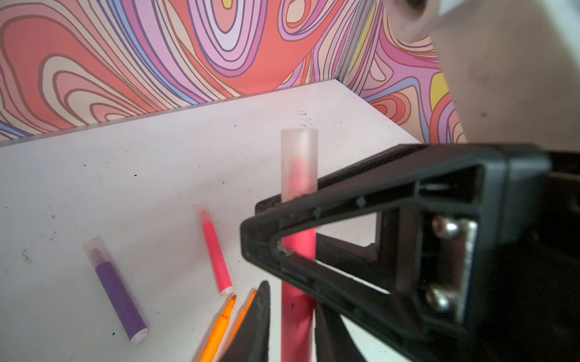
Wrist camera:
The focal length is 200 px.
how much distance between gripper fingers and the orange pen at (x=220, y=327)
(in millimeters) about 192mm
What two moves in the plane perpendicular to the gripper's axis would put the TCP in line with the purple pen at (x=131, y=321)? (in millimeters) 171mm left, 139mm down
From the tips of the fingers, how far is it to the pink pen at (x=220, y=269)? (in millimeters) about 207mm
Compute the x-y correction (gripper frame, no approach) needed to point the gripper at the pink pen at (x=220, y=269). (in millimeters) 92mm left, 134mm down
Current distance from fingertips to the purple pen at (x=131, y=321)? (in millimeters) about 232mm
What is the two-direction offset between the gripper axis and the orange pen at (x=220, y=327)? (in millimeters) 80mm left, 158mm down
